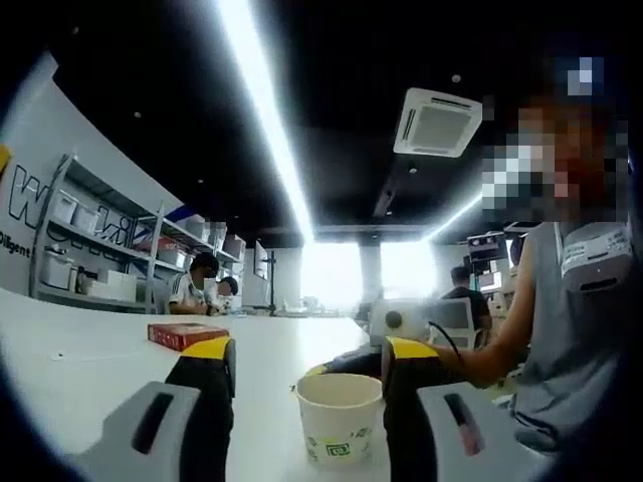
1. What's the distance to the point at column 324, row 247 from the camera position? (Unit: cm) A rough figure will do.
Measured from the camera, the point at column 324, row 247 is 526 cm away.
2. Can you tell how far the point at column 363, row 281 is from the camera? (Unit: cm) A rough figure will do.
From the viewpoint of this photo, the point at column 363, row 281 is 482 cm away.
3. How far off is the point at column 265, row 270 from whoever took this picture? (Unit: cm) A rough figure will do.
Along the camera's viewing axis, the point at column 265, row 270 is 242 cm out.
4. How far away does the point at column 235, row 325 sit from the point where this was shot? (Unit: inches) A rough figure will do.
Along the camera's viewing axis, the point at column 235, row 325 is 45 in out.
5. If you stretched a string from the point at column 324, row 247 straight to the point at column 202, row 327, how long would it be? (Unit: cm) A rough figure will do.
The Euclidean distance from the point at column 324, row 247 to the point at column 202, row 327 measures 468 cm.
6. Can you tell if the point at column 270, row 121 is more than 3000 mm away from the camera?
no
